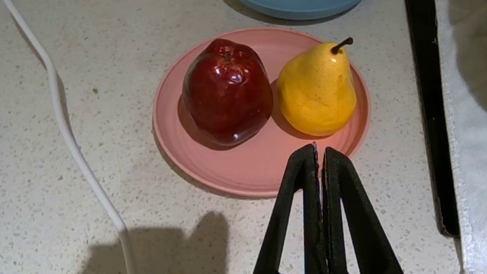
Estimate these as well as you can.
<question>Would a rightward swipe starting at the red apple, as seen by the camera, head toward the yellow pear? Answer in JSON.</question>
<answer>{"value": "yes"}</answer>
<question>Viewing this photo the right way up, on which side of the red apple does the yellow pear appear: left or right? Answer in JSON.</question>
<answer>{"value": "right"}</answer>
